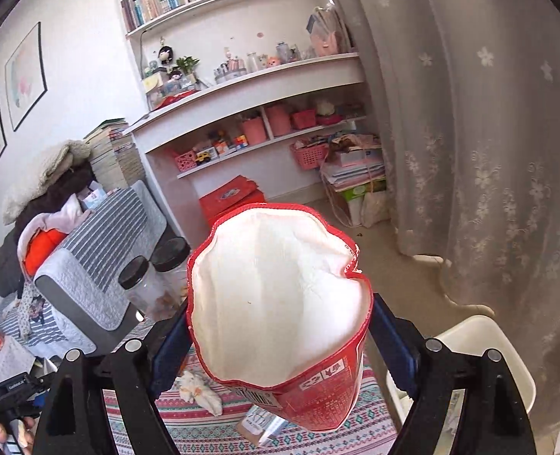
quick q: the white chair at pixel (475,336) under 10 centimetres from the cam? Answer yes or no.
No
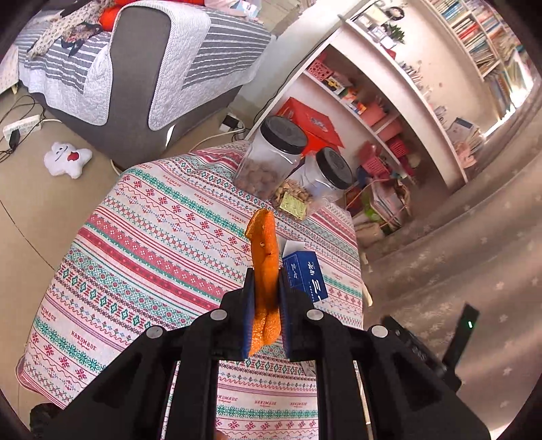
quick q: the blue box at pixel (307,276) under 20 centimetres from the cam? Answer yes or no.
No
